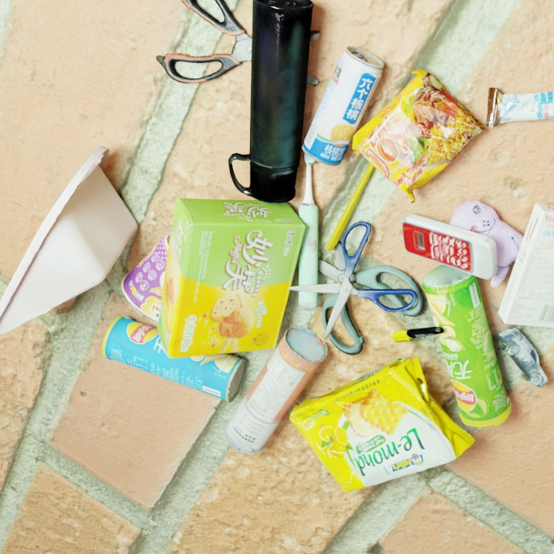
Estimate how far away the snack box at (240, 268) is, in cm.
93.8
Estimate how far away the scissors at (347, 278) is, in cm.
93.7
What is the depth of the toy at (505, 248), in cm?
87.4
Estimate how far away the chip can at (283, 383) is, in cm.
105.1
